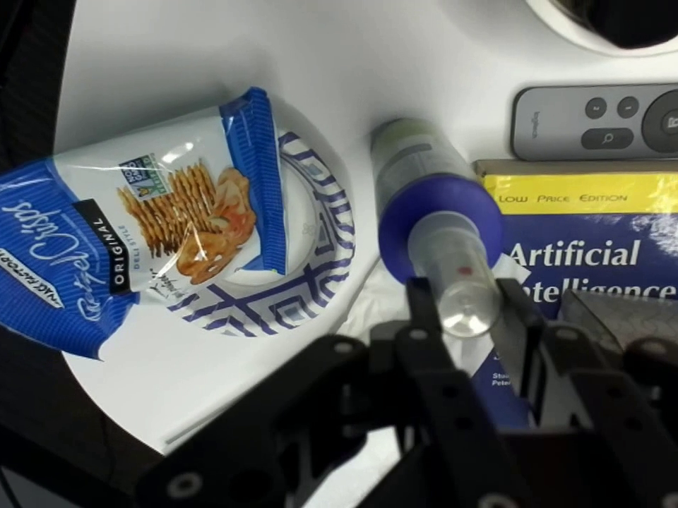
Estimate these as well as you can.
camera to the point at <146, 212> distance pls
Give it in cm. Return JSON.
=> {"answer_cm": 29.6}
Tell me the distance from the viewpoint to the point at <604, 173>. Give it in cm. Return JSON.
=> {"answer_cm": 29.1}
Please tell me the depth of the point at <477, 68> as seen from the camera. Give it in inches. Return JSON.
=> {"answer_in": 12.3}
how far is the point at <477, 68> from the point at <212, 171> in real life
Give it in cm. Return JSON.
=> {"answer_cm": 17.0}
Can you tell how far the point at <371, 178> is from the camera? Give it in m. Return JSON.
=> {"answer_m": 0.346}
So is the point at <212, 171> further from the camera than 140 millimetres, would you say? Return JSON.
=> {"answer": true}
